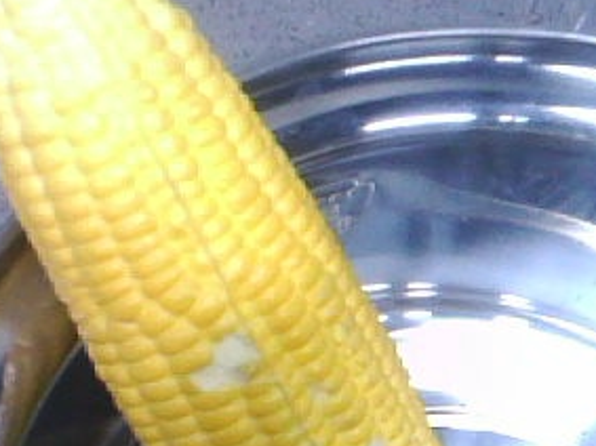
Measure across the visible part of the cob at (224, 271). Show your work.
True span ≈ 4.7 cm
Edges: (90, 350), (321, 215)
Apparent span = √((321 − 90)² + (350 − 215)²) = 268 px
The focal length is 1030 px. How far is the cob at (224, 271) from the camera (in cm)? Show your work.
Distance from the camera = focal length × true span / apparent span = 1030 × 4.7 / 268 = 18.1 cm
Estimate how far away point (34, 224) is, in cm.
16.4
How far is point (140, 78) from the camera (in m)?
0.158
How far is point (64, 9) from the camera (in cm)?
14.5
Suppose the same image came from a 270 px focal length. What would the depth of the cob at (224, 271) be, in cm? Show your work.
Distance from the camera = focal length × true span / apparent span = 270 × 4.7 / 268 = 4.7 cm
